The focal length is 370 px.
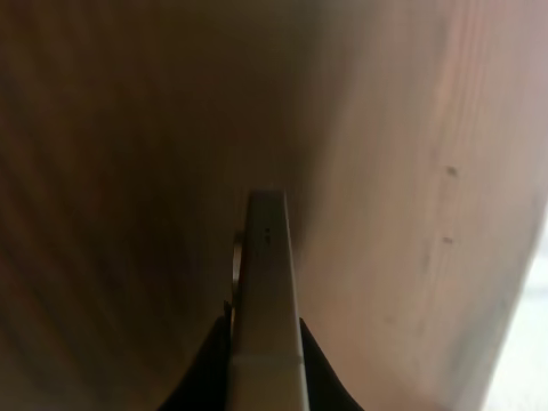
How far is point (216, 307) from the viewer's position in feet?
0.40

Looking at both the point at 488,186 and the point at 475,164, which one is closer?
the point at 475,164

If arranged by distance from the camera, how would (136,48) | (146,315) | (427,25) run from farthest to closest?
1. (427,25)
2. (146,315)
3. (136,48)

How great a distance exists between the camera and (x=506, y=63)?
224 mm

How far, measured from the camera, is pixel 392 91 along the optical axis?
14.9 centimetres

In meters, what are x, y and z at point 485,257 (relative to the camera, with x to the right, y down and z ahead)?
(0.212, 0.052, 0.369)

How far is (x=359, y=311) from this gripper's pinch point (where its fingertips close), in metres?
0.12

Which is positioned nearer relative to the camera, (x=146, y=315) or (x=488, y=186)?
(x=146, y=315)

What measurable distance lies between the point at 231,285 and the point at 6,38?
0.09 metres

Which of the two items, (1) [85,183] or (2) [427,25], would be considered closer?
(1) [85,183]

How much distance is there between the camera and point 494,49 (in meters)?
0.20

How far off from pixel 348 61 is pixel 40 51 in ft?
0.30

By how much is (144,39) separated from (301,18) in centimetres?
4.8

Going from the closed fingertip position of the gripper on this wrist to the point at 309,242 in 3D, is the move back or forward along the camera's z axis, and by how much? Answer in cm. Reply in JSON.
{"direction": "forward", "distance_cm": 5.3}

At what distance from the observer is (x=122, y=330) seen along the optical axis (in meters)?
0.10

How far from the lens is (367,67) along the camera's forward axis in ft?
0.44

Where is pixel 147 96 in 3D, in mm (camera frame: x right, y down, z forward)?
(-28, -24, 82)

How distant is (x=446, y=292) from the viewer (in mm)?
319

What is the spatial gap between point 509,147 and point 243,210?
0.880 ft

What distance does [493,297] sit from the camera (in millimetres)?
491

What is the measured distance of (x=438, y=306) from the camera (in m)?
0.32

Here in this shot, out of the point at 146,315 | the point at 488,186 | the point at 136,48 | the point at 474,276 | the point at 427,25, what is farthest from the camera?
the point at 474,276

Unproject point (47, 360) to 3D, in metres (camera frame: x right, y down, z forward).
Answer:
(-0.055, 0.037, 0.088)

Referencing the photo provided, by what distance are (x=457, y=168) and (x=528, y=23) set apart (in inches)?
3.88

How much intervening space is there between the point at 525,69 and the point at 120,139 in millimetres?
279

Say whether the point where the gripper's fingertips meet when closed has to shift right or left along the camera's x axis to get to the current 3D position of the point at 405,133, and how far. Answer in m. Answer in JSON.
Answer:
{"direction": "right", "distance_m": 0.061}

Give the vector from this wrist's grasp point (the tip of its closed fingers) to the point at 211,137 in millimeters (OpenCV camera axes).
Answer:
(-15, -52, 3)
